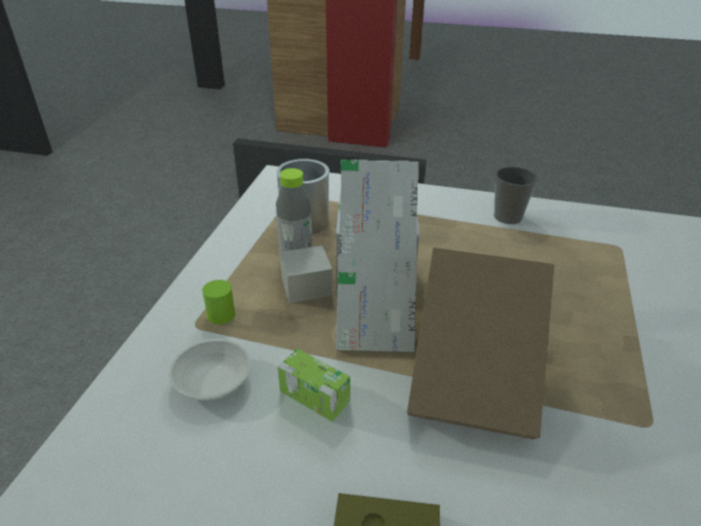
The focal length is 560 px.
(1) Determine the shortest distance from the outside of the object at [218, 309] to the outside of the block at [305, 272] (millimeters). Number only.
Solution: 72
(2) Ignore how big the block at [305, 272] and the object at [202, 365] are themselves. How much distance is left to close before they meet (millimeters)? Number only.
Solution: 110
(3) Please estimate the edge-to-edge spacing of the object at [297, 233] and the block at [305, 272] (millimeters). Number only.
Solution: 9
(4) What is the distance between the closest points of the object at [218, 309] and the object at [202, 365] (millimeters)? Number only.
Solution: 49
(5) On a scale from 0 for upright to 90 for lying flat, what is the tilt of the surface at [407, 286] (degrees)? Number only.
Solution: 41
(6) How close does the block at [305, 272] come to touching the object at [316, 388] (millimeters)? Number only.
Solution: 126
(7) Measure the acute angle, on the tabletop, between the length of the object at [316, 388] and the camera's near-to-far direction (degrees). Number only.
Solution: 56
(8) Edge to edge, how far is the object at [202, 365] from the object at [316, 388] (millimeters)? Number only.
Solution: 35
